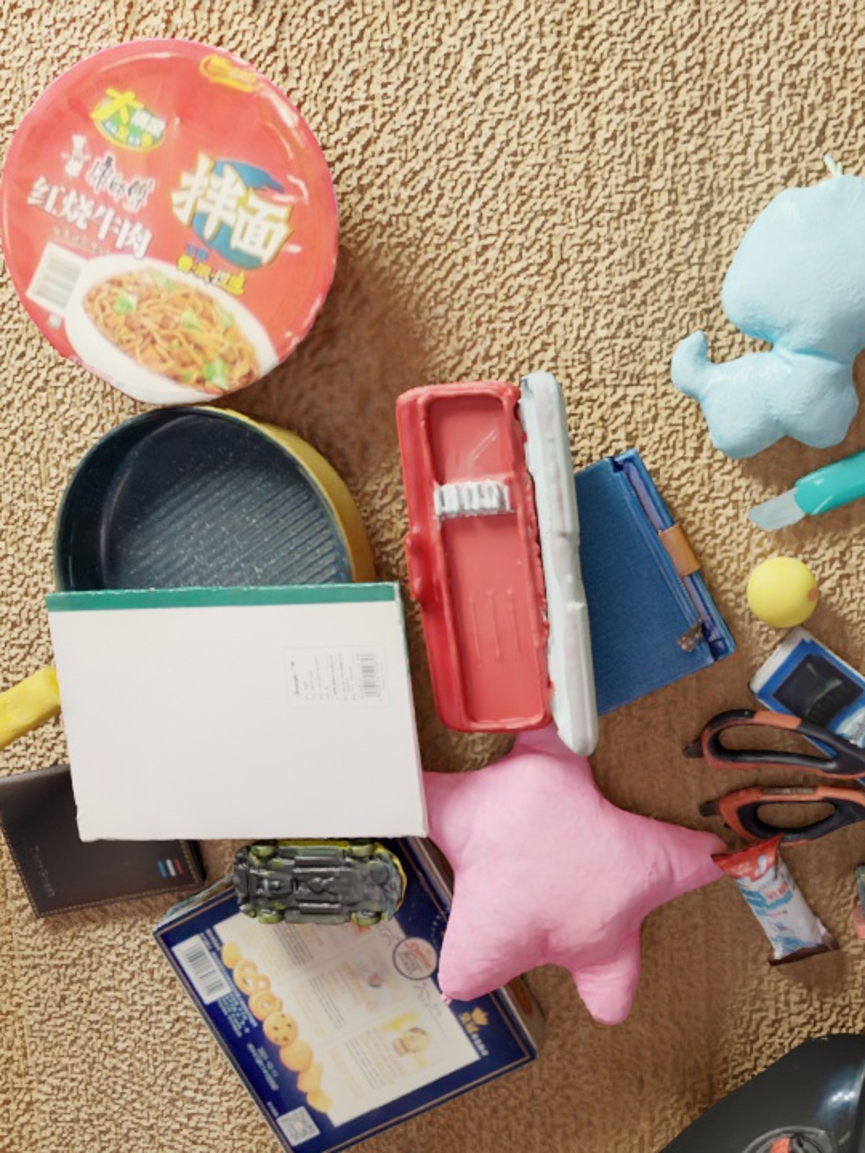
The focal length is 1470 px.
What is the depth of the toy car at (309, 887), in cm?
85.3
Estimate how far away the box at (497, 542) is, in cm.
80.4
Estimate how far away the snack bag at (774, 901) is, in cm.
86.7
